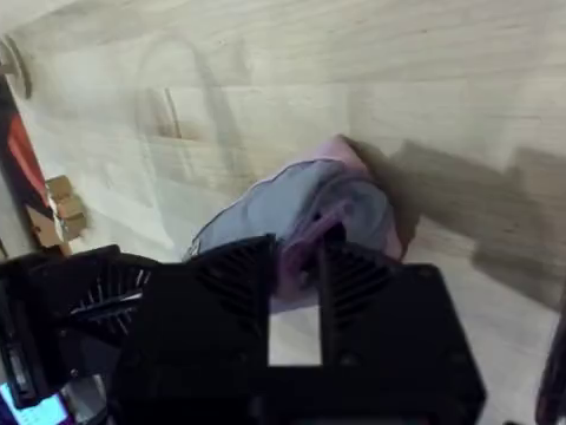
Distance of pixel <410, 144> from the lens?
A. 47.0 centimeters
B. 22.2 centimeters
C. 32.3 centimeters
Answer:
B
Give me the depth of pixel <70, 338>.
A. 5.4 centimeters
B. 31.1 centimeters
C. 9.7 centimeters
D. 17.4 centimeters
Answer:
B
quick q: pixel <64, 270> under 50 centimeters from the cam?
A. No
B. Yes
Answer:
B
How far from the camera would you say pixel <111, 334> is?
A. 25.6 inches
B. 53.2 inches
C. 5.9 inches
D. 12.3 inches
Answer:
D
